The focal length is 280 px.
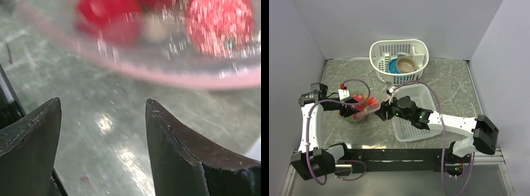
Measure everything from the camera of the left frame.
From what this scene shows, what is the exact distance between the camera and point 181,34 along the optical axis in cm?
27.2

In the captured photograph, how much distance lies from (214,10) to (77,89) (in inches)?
8.72

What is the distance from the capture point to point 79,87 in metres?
0.399

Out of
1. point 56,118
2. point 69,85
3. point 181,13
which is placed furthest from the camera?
point 69,85

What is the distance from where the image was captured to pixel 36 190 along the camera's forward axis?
0.347ft

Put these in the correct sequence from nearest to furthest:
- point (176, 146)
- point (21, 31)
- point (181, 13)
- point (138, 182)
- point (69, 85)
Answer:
point (176, 146) < point (181, 13) < point (138, 182) < point (69, 85) < point (21, 31)

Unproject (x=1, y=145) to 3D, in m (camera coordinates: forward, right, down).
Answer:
(0.084, -0.039, 0.014)

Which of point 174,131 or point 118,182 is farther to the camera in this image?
point 118,182

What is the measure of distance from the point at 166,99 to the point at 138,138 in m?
0.059

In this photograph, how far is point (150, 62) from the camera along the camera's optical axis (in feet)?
0.899

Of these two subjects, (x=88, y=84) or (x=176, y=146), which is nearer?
(x=176, y=146)

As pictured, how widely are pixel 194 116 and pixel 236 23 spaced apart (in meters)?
0.123

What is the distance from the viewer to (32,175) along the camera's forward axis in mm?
101

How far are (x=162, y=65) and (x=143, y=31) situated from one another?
4.0 cm

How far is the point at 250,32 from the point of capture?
0.846ft

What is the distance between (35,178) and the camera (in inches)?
4.10

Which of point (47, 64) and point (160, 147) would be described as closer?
point (160, 147)

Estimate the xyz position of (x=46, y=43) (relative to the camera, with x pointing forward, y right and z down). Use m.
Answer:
(0.443, -0.138, -0.089)

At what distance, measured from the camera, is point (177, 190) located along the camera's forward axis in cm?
8.0

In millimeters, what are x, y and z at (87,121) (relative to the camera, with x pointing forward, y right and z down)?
(381, -60, 31)

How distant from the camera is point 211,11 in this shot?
0.839 feet

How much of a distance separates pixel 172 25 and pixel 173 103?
10.7cm
